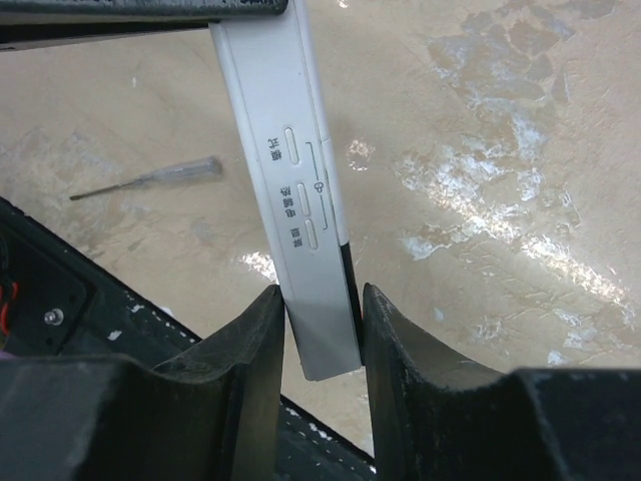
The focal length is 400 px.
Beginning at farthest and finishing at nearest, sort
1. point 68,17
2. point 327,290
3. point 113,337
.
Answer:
point 113,337
point 327,290
point 68,17

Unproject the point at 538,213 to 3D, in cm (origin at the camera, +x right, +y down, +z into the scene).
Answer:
(13.6, -2.1, 25.3)

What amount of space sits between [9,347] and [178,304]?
15.6 cm

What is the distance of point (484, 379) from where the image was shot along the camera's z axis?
0.035 m

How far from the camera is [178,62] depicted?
307 mm

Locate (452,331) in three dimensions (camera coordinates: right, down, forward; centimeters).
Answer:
(8.3, 5.6, 26.3)

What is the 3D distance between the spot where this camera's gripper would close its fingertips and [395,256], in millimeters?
131

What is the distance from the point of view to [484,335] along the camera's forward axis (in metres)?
0.259

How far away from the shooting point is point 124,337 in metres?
0.307

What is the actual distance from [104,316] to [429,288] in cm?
25.2

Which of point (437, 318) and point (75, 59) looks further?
point (75, 59)

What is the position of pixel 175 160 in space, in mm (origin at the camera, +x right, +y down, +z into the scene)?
(-119, -67, 306)

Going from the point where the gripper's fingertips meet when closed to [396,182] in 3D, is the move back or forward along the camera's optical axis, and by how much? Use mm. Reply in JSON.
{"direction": "forward", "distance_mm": 122}

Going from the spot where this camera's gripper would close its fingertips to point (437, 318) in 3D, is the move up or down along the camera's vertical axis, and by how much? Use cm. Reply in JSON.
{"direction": "down", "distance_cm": 3.0}

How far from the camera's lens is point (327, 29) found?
28.3 cm

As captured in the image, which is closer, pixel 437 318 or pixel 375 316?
pixel 375 316

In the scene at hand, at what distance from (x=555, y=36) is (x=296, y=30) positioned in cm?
23.4

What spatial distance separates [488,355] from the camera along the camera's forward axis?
0.258 metres

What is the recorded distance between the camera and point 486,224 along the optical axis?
25.9 centimetres

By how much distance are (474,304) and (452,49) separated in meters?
0.172

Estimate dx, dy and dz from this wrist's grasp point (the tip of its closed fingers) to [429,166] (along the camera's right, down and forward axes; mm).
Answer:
(70, -72, 118)

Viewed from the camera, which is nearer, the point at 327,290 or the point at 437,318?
the point at 327,290

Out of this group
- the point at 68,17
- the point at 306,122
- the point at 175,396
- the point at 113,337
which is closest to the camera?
the point at 175,396

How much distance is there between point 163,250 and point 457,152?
22.9 cm

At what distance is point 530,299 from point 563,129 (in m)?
0.111

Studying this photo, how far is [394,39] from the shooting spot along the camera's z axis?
0.274 metres

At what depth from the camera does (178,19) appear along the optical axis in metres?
0.086
